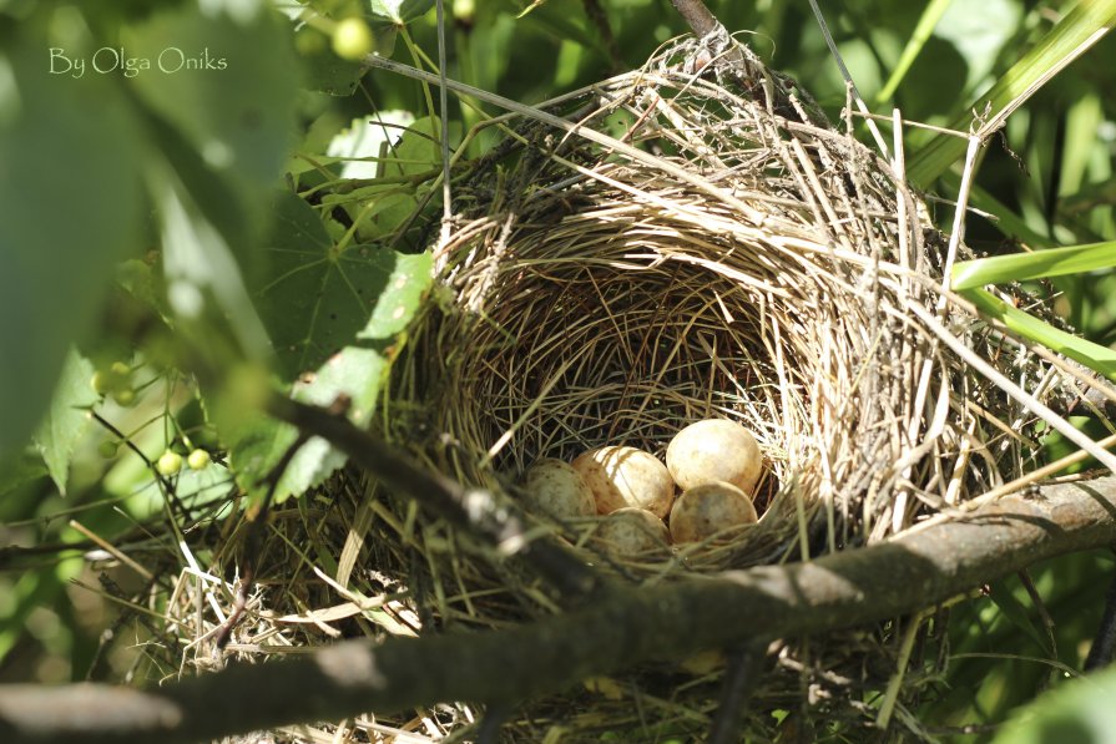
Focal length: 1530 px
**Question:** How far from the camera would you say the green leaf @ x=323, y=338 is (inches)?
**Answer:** Maybe 11.8 in.

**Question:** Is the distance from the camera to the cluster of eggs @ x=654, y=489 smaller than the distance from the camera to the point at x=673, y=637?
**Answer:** No

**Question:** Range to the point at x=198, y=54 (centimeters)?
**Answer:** 18.3 cm or so.

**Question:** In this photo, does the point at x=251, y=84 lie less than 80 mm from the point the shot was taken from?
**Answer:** No

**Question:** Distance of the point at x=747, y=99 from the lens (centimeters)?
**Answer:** Estimated at 36.9 cm.

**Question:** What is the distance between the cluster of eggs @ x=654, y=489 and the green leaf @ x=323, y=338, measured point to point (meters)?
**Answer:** I'd say 0.113 m.

